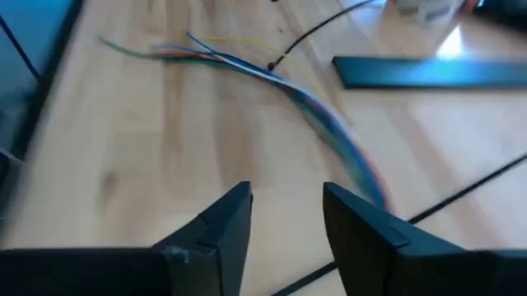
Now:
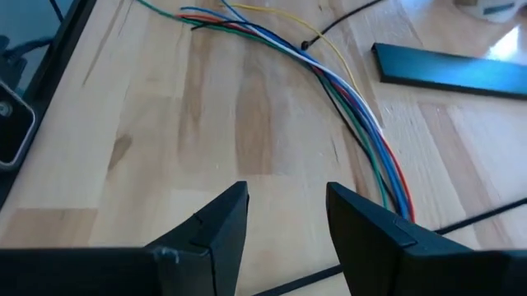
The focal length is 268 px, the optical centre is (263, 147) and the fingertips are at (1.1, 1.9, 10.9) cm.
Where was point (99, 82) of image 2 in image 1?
[79, 125]
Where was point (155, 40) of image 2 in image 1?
[130, 80]
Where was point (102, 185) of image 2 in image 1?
[95, 223]
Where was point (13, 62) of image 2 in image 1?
out of view
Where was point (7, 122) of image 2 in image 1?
out of view
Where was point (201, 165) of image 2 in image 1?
[188, 190]
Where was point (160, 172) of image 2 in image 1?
[150, 203]
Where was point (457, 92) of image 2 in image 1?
[415, 91]
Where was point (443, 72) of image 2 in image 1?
[400, 75]
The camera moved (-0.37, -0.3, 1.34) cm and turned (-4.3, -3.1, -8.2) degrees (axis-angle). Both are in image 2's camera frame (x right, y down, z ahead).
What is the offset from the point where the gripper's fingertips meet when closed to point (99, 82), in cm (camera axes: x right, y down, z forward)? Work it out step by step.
Same point in image 1: (79, 125)
Lens distortion: small
Without the rotation = (79, 125) rotated by (4.3, 3.1, 8.2) degrees = (104, 81)
Disparity in x = 104 - 99 = 5 px, too small to triangulate
Depth by eye ≈ 21.7 cm
Right of the camera ≈ -13.5 cm
Down from the camera ≈ -5.3 cm
From the fingertips = (right, down, depth) - fingertips = (-13.5, -5.3, 21.7) - (1.1, 1.9, 10.9) = (-14.6, -7.2, 10.8) cm
Is that point where the fingertips would close? no
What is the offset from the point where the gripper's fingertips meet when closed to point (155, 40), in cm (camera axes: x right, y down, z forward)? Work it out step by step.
Same point in image 1: (130, 80)
Lens distortion: small
Without the rotation = (130, 80) rotated by (4.3, 3.1, 8.2) degrees = (157, 43)
Disparity in y = 43 - 40 = 3 px, too small to triangulate
Depth by eye ≈ 25.1 cm
Right of the camera ≈ -10.3 cm
Down from the camera ≈ -10.1 cm
From the fingertips = (right, down, depth) - fingertips = (-10.3, -10.1, 25.1) - (1.1, 1.9, 10.9) = (-11.4, -12.0, 14.2) cm
Is that point where the fingertips would close? no
